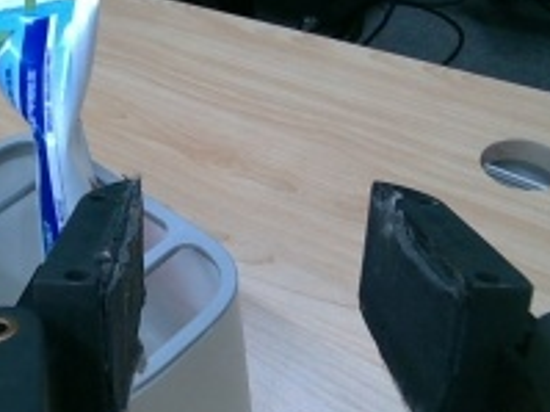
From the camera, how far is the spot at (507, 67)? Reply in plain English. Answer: From the lens, the spot at (507, 67) is about 63.0 in away.
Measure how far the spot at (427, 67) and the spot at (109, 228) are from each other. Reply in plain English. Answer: The real-world distance between the spot at (427, 67) and the spot at (109, 228) is approximately 17.3 in.
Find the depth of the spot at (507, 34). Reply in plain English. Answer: From the lens, the spot at (507, 34) is about 67.4 in away.
